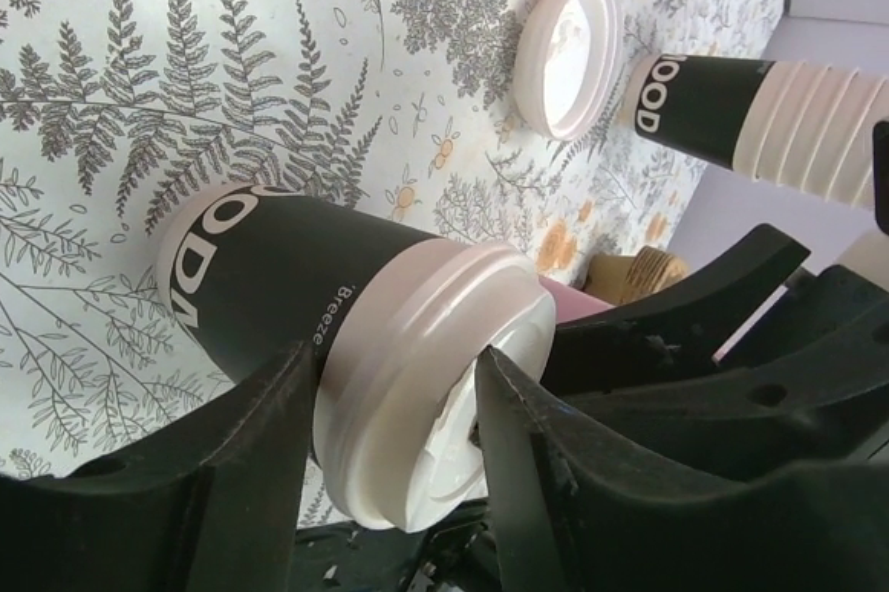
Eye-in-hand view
The loose white lid at pixel <568, 37> — how far ahead of the fingertips along the approach axis (inches)? Round it. about 10in
Relative to where the hand is now, is the loose white lid at pixel <568, 37> left or right? right
